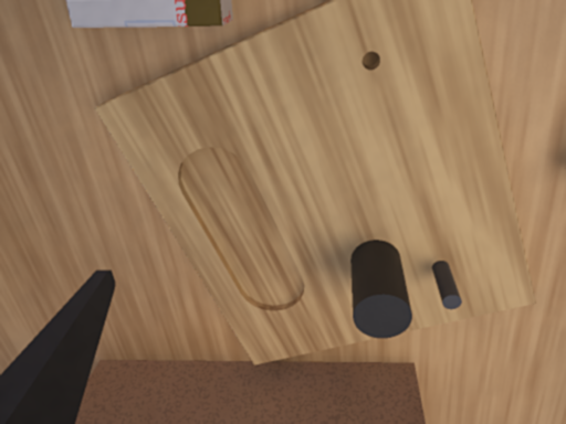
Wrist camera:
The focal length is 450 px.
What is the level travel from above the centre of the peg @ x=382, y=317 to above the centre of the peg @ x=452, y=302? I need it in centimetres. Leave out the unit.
3

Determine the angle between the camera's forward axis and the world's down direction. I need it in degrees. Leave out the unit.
30

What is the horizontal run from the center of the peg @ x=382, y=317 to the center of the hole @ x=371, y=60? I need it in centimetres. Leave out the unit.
8

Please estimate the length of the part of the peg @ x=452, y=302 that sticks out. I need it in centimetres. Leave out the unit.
2

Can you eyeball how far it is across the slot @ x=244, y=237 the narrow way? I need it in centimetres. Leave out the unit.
3

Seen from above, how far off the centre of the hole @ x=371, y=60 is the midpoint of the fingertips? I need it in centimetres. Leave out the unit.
3

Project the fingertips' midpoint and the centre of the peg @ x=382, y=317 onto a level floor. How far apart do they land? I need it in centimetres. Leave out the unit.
6

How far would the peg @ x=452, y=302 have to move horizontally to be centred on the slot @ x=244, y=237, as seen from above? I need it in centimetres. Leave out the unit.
9

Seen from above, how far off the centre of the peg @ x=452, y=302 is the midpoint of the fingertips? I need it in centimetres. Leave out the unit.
7

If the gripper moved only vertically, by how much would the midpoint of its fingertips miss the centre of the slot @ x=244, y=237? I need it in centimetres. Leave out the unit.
6

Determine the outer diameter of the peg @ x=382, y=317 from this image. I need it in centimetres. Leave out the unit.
2

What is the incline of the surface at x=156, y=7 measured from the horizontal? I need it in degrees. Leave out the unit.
0

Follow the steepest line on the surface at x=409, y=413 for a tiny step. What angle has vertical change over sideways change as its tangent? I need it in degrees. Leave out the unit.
90

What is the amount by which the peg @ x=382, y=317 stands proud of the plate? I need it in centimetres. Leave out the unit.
4

